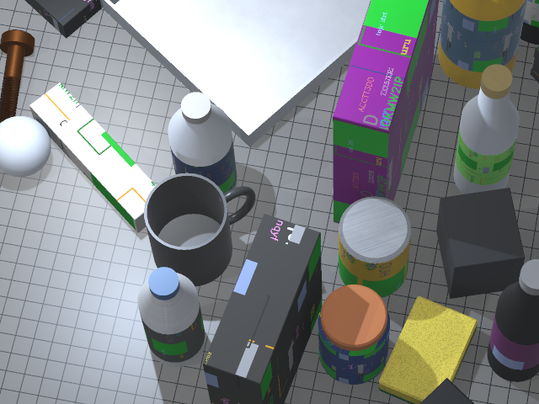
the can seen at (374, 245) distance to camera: 1.95 m
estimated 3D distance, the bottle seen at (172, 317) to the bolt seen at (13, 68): 0.40 m
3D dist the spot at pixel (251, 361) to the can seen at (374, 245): 0.22 m
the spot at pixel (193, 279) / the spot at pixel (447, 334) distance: 0.27 m
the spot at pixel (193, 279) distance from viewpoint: 2.04 m
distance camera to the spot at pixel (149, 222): 2.01 m
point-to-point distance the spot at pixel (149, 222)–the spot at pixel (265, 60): 0.27 m
